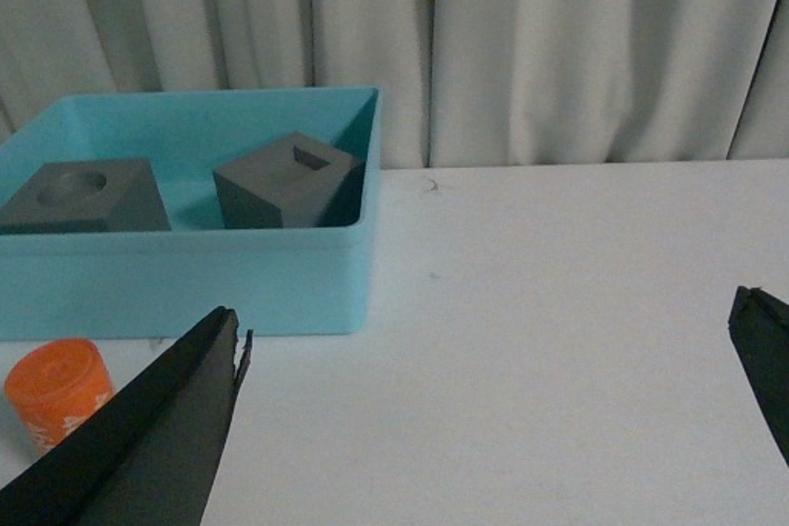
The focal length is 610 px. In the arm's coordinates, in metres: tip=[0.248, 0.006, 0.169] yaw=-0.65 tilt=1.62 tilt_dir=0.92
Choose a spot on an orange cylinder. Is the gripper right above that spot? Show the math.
Orange cylinder: at (57, 386)
Going straight down, the gripper lands: below the image
Error right in the image ≈ -0.197 m
Error up in the image ≈ 0.148 m
Image right, in the arm's axes = (cos(yaw), sin(yaw)) = (cos(-0.65), sin(-0.65)) = (0.796, -0.605)
Image up, in the arm's axes = (-sin(yaw), cos(yaw)) = (0.605, 0.796)
Move = error right × image right + error up × image up = -0.197 × (0.796, -0.605) + 0.148 × (0.605, 0.796) = (-0.067, 0.237) m
New position = tip + move = (0.248, 0.006) + (-0.067, 0.237) = (0.181, 0.243) m
Distance to move = √((-0.067)² + 0.237²) = 0.246 m
Lined up (within 0.02 m)? 0.246 ≥ 0.02, so no
